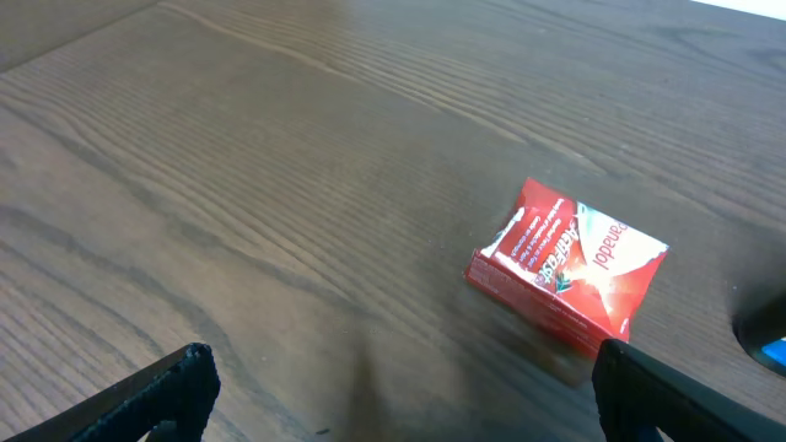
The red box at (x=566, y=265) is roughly 7.5 centimetres across.
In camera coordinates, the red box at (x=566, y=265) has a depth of 20.3 centimetres.
